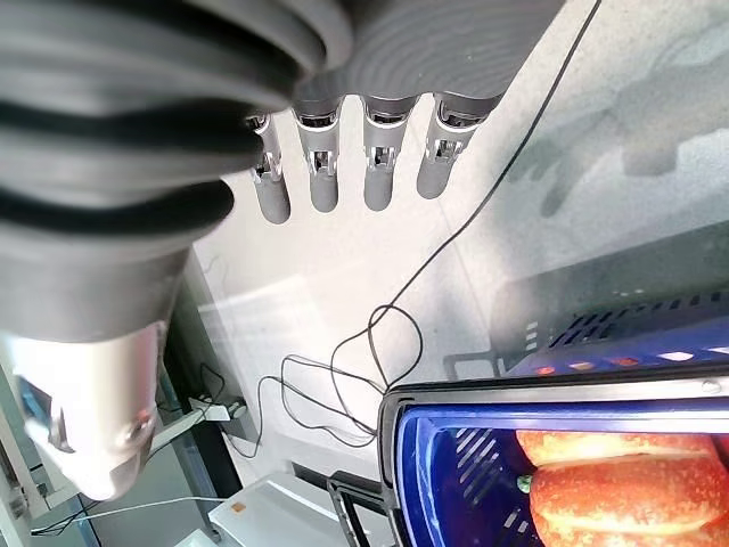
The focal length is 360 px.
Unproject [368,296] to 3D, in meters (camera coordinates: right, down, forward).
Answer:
(0.047, 0.015, 0.775)

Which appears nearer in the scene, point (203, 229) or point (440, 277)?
point (203, 229)

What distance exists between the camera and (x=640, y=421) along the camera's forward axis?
7.38 inches

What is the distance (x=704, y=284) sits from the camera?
0.409 metres

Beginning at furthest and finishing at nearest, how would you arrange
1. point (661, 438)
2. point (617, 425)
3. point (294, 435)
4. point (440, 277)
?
point (294, 435) → point (440, 277) → point (661, 438) → point (617, 425)

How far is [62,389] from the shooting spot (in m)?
0.091

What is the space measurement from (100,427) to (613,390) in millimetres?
235

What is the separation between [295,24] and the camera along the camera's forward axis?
5.2 cm

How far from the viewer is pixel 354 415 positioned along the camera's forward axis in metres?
0.868

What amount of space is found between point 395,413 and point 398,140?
0.231m

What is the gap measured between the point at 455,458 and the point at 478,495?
6.2 centimetres

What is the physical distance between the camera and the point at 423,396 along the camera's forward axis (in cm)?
29.3

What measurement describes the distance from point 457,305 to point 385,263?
0.560 feet

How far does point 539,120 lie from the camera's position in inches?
19.39

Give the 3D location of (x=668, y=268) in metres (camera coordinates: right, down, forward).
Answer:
(0.387, -0.026, 0.431)

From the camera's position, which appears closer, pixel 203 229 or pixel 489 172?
pixel 203 229

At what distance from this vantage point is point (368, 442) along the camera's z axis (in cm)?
84.3
